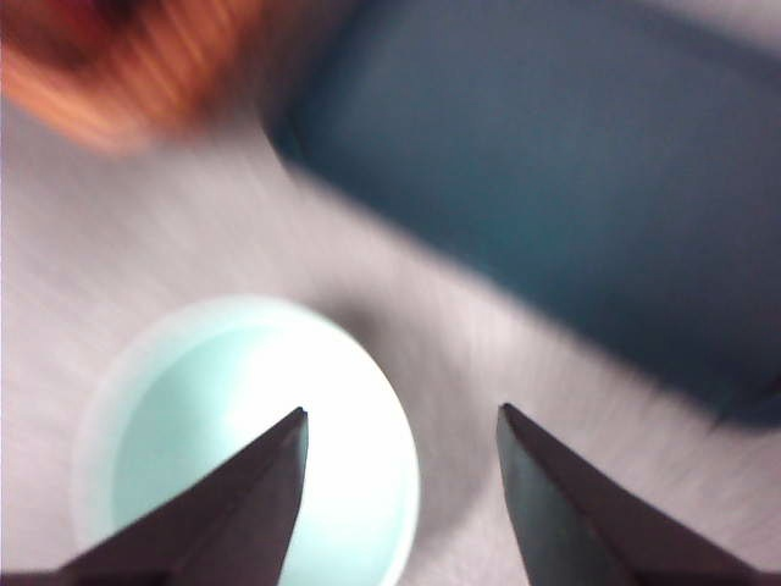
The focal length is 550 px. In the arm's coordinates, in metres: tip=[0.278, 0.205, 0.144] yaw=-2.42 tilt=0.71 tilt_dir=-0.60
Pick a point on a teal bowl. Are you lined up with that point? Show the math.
Teal bowl: pixel (228, 365)
Where the gripper would land if lowered vertically: (457, 446)
Gap right in the image: about -0.089 m
Gap up in the image: about 0.029 m
Image right, in the arm's axes = (cos(yaw), sin(yaw)) = (cos(-2.42), sin(-2.42)) = (-0.751, -0.661)
Image up, in the arm's axes = (-sin(yaw), cos(yaw)) = (0.661, -0.751)
Move = gap right * image right + gap up * image up = -0.089 * (-0.751, -0.661) + 0.029 * (0.661, -0.751) = (0.086, 0.037) m
Goal = tip + move = (0.278, 0.205) + (0.086, 0.037) = (0.364, 0.242) m
Length of the move = sqrt(0.086^2 + 0.037^2) = 0.094 m
Lined up (within 0.02 m)? 0.094 >= 0.02, so no
